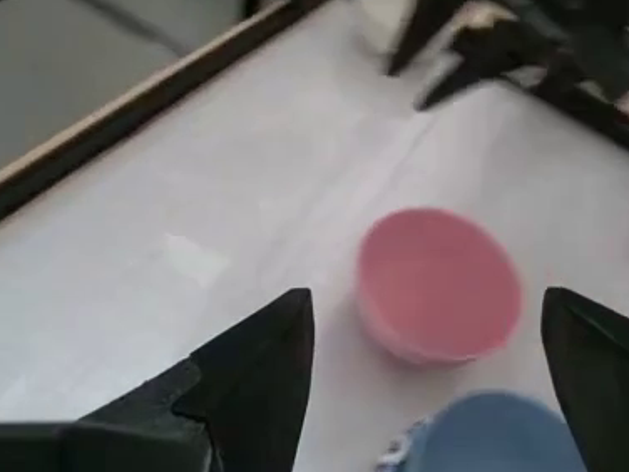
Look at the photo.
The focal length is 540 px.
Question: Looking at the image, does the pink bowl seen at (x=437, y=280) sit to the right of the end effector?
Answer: Yes.

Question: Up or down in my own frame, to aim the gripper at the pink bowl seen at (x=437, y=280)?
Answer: Down.

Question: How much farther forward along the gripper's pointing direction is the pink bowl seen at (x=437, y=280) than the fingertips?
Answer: About 37.8 centimetres.

